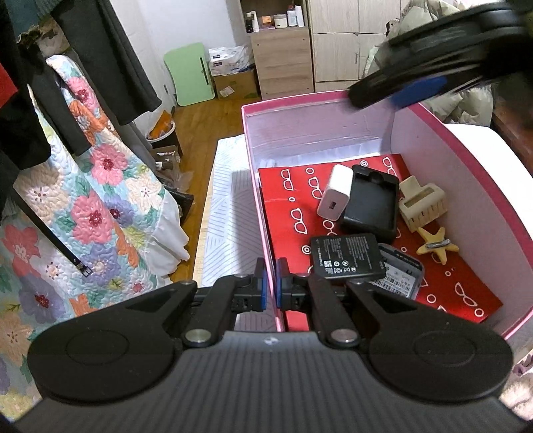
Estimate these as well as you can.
the white charger length estimate: 0.06 m
real distance the black battery located at (341, 259) to the pink box located at (311, 128): 0.16 m
